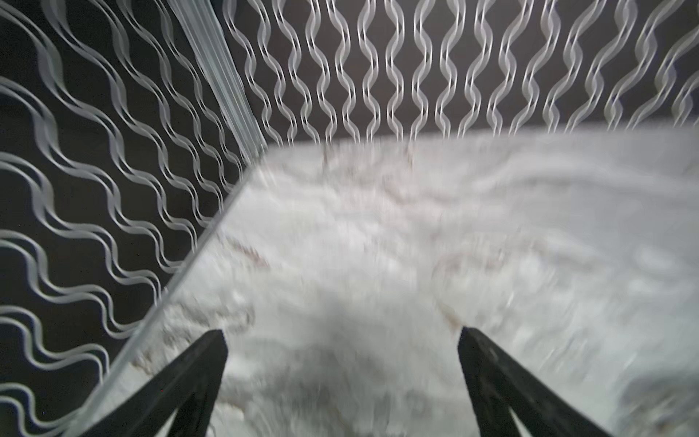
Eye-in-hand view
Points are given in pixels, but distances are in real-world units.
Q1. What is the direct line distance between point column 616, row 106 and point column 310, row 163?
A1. 19.0 inches

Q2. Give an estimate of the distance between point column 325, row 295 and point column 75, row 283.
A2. 9.7 inches

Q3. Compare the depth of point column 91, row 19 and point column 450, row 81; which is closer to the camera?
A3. Point column 91, row 19

